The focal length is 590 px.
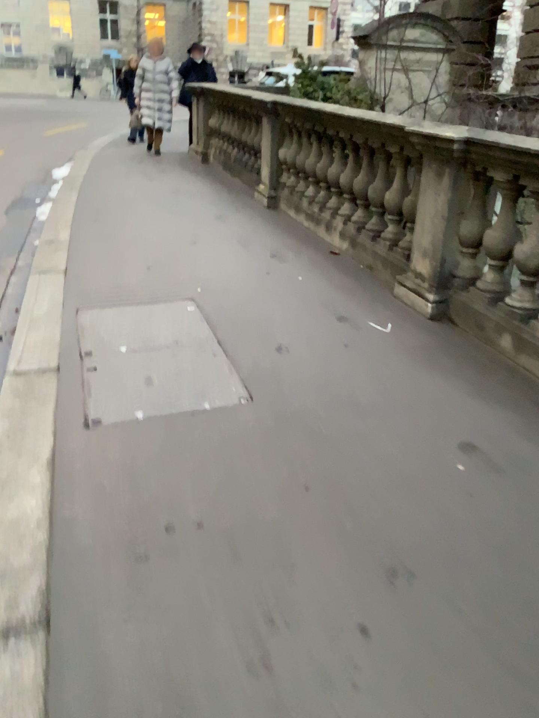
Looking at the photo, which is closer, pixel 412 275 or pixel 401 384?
pixel 401 384

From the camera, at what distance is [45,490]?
6.91 feet

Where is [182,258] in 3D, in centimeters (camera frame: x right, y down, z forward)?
(-66, -71, 453)

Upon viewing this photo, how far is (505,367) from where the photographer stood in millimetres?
3045

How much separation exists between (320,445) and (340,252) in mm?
2671

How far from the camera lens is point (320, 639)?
5.14 feet

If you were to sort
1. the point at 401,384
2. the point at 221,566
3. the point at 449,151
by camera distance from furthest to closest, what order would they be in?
1. the point at 449,151
2. the point at 401,384
3. the point at 221,566

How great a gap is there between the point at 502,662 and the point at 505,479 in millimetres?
804

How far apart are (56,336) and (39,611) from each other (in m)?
1.91

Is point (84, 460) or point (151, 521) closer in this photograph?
point (151, 521)

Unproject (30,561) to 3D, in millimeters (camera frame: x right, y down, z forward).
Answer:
(-724, 640, 1807)

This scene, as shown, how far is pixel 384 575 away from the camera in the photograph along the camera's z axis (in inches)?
69.8

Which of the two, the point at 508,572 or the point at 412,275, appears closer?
the point at 508,572

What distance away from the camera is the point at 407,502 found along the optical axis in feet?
6.80

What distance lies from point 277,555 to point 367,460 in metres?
0.62

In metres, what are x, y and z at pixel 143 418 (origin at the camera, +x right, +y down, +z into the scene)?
(-0.53, 0.29, 2.53)

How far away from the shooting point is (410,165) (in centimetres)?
391

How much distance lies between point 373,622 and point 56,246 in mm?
4131

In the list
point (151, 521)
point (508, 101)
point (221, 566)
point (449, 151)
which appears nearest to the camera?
point (221, 566)

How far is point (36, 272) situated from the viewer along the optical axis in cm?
436

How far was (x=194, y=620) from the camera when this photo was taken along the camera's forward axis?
1.61 m

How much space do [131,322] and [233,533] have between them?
6.10ft

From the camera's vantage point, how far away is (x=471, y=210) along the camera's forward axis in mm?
3318
